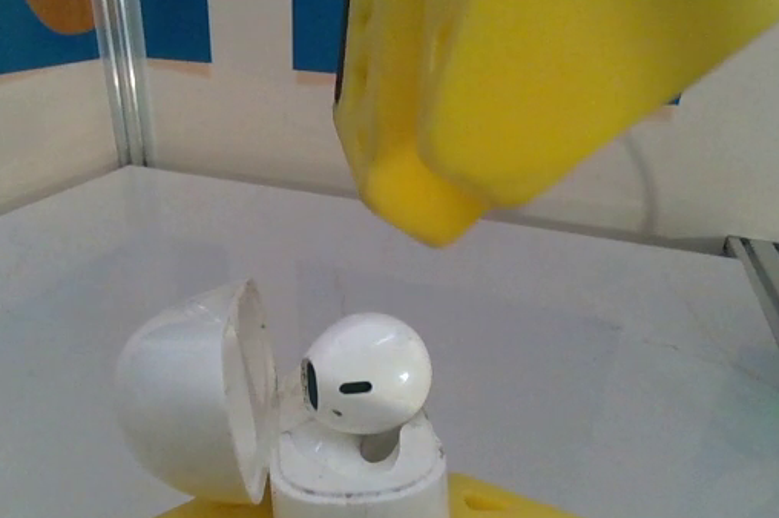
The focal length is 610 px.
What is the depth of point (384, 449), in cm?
6.8
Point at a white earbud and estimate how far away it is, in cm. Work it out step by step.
Pixel: (367, 367)
Edge pixels: (302, 374), (431, 374)
Span in pixels = 431 - 302 = 129 px
Physical span ≈ 1.5 cm
Distance = focal length * physical span / span in pixels = 610 * 1.5 / 129 = 7.1 cm
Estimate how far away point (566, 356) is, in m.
0.412
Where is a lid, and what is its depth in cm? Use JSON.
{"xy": [197, 382], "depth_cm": 6.2}
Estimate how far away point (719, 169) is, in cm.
59.6
